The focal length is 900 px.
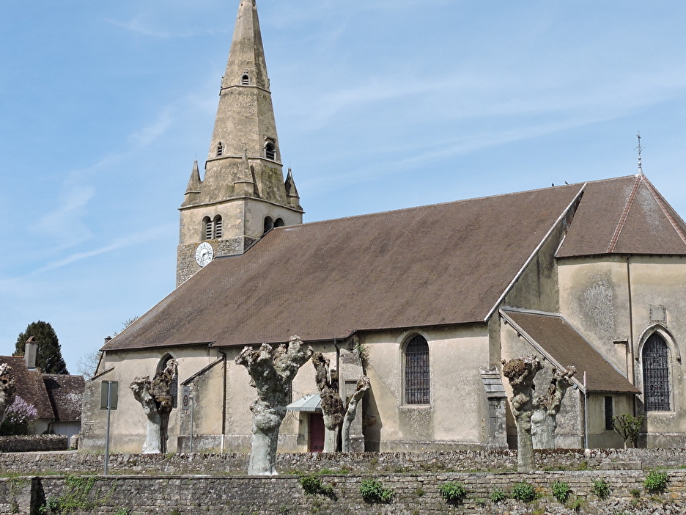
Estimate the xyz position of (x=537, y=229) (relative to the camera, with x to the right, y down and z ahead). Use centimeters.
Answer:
(753, -109, 3435)

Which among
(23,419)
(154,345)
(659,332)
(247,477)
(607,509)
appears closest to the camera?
(607,509)

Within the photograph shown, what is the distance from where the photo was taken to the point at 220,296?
41.0 m

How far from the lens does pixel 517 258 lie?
32.7 metres

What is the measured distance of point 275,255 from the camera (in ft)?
141

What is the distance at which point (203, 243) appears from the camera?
4707 cm

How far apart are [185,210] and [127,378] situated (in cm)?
1103

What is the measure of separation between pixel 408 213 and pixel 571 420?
602 inches

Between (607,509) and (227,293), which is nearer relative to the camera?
(607,509)

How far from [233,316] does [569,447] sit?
1609cm

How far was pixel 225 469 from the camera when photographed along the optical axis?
24.2 meters

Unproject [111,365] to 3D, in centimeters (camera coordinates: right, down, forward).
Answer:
(-1040, 486, 4159)

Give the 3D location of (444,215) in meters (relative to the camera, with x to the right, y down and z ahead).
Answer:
(4.45, -1.84, 39.15)

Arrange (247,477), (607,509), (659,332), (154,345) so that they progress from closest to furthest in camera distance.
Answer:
(607,509)
(247,477)
(659,332)
(154,345)

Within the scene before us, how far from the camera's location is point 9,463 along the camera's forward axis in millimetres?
27151

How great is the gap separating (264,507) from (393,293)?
14997 millimetres

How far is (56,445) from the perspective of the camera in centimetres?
4258

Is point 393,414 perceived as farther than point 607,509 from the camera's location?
Yes

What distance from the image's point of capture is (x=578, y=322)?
108ft

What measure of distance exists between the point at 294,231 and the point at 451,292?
47.1ft

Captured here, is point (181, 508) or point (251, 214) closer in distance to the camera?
point (181, 508)

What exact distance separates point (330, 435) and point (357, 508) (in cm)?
1073

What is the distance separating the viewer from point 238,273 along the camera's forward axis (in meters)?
42.9
